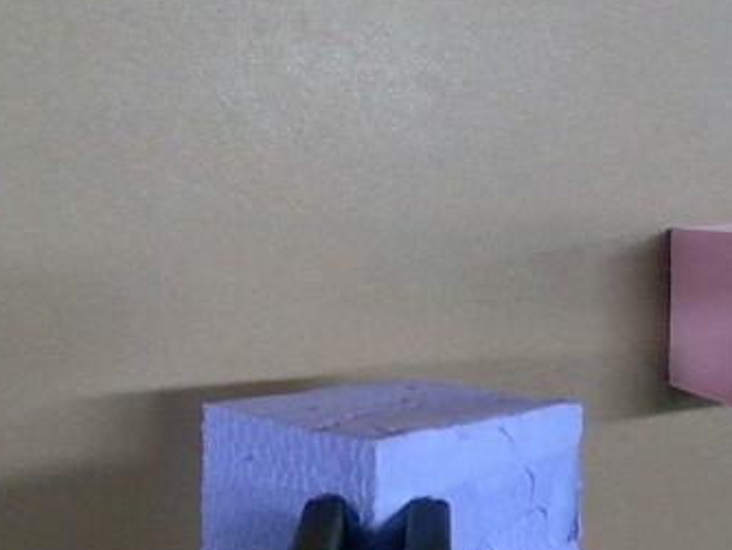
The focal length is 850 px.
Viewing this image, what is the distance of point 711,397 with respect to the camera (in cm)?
28.6

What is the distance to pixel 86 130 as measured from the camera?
0.774ft

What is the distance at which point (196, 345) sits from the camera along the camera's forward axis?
0.830 feet

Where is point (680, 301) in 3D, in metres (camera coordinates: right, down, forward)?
(0.113, 0.009, 0.297)

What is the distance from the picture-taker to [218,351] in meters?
0.255

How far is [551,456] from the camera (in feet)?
0.619

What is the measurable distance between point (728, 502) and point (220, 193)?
0.740ft

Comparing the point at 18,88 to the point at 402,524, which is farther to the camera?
the point at 18,88

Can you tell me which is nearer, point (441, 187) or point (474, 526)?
point (474, 526)

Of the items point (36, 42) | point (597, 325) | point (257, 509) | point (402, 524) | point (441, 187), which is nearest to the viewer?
point (402, 524)

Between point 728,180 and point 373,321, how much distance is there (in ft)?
0.475

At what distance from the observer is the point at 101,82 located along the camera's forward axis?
236mm

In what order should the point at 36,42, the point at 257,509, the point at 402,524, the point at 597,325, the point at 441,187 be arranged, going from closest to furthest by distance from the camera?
the point at 402,524, the point at 257,509, the point at 36,42, the point at 441,187, the point at 597,325

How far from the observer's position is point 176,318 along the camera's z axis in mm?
250

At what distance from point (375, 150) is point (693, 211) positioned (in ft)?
0.405

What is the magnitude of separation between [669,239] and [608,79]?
62 millimetres

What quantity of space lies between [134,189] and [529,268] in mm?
128

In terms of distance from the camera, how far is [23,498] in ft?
0.801

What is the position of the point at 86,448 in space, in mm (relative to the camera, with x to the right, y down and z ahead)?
(-78, 48, 247)

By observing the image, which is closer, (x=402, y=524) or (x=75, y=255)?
(x=402, y=524)

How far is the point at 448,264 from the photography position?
0.899 ft

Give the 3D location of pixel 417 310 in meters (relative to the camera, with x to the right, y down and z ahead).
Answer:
(0.017, 0.011, 0.273)

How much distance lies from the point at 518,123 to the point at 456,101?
23mm
